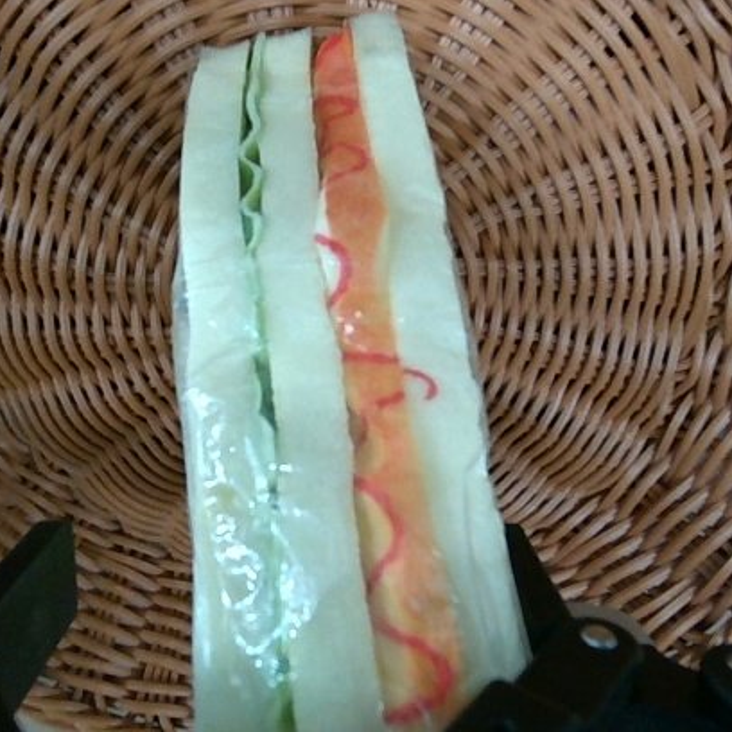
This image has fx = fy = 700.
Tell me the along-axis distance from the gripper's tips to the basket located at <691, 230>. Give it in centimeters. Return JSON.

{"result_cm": 2.8}

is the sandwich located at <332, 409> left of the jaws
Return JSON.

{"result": false}

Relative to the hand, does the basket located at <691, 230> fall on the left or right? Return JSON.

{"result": "right"}

